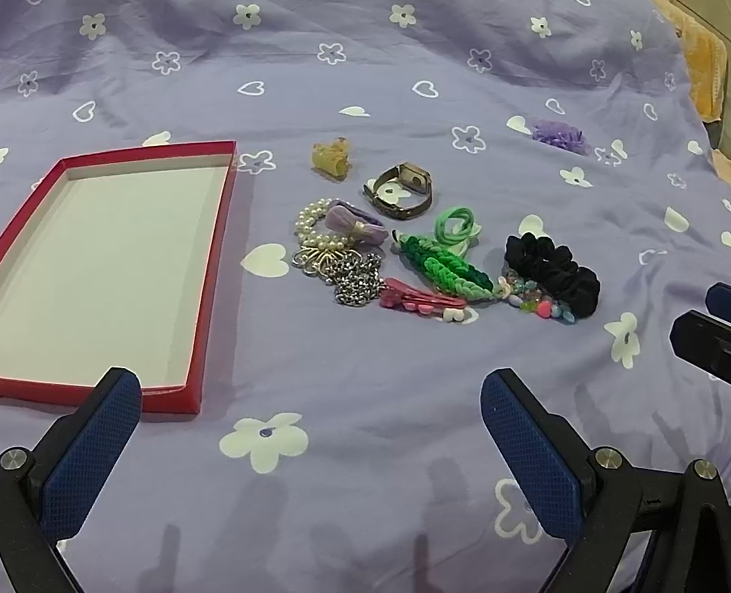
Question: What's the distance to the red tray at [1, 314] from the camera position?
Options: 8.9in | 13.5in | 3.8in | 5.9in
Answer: 8.9in

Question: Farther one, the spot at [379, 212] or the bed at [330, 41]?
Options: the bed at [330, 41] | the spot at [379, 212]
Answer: the bed at [330, 41]

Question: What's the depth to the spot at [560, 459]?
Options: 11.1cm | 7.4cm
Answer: 7.4cm

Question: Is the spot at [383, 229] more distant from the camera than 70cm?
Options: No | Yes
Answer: No

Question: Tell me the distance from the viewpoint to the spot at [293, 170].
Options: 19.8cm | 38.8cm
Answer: 38.8cm

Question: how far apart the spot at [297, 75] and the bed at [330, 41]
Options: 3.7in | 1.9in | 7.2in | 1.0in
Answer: 3.7in

